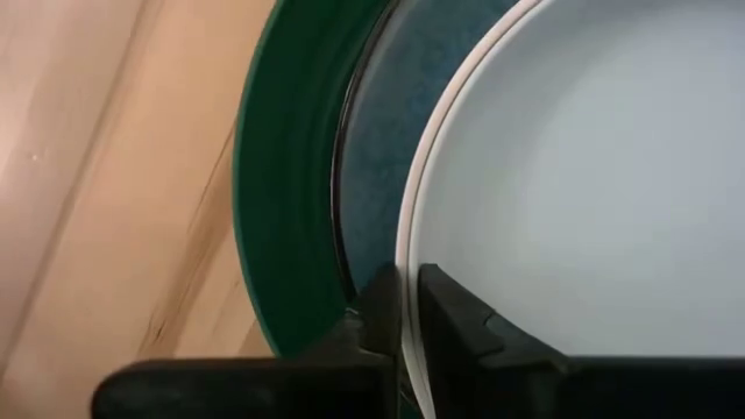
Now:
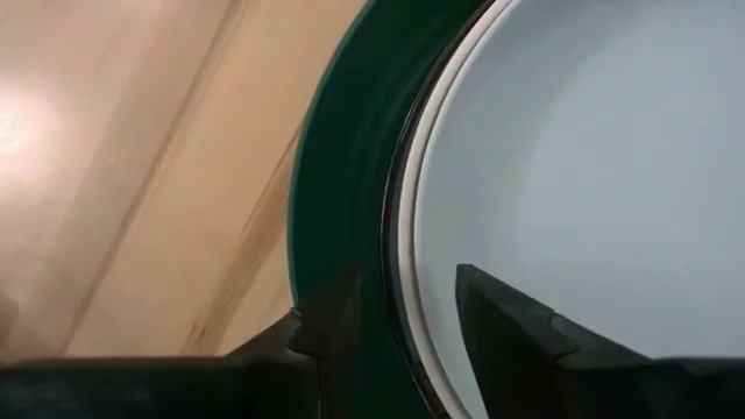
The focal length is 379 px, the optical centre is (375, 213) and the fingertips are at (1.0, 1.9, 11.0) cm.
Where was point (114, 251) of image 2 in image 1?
[51, 254]
